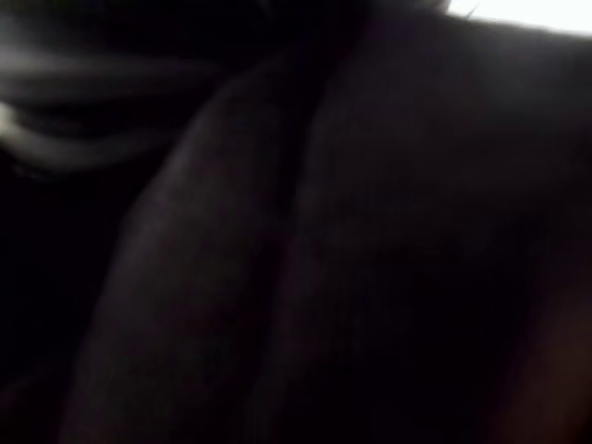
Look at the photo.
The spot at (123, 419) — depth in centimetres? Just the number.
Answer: 5.4
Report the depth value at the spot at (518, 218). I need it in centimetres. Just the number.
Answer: 6.1
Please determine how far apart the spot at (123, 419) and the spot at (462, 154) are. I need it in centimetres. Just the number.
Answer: 9.4
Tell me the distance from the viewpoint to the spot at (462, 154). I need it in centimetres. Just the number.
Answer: 7.2
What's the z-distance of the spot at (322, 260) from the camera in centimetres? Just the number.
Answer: 6.9
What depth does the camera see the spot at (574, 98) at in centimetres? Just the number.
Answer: 5.0
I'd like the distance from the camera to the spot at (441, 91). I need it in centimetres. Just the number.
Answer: 6.6
